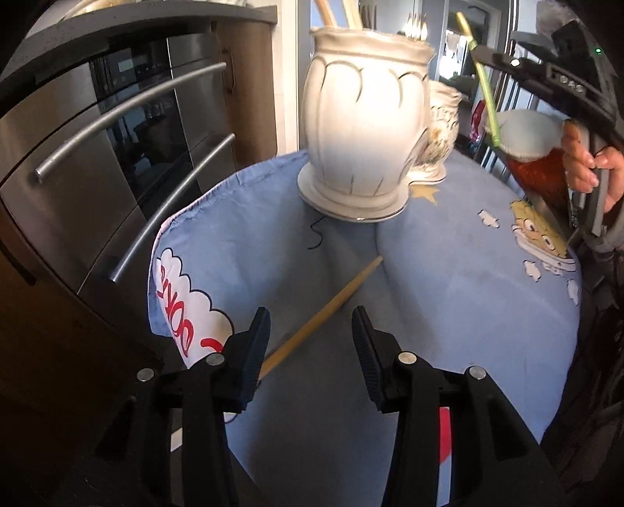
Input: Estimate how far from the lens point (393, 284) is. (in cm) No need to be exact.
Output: 16 cm.
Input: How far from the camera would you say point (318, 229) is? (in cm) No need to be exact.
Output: 19 cm.
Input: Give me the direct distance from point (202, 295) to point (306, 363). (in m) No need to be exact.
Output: 0.08 m.
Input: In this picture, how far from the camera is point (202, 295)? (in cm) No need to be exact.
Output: 14 cm.
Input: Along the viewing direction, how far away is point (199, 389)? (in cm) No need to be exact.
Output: 6 cm.
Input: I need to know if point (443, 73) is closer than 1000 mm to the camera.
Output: Nope.
